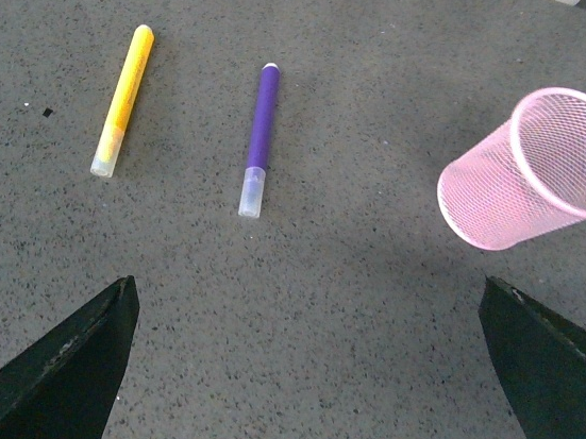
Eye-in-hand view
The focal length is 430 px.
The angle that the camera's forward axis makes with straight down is 24 degrees.
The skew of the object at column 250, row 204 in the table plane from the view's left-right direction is 84 degrees.
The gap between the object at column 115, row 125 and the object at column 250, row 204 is 3.5 inches.
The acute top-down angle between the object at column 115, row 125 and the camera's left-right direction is 82 degrees.
